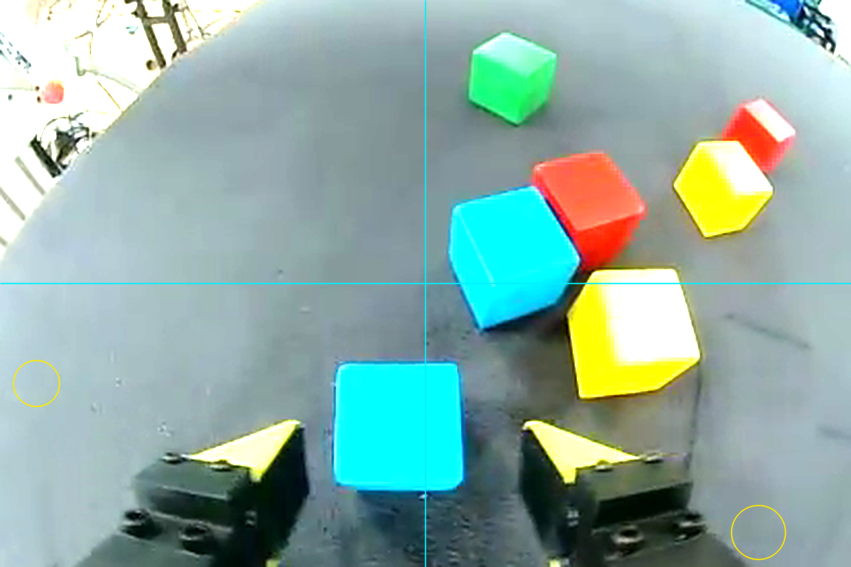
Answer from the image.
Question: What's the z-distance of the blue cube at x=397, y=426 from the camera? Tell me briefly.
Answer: Approximately 3.8 inches.

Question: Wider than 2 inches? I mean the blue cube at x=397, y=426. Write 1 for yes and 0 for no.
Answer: 0

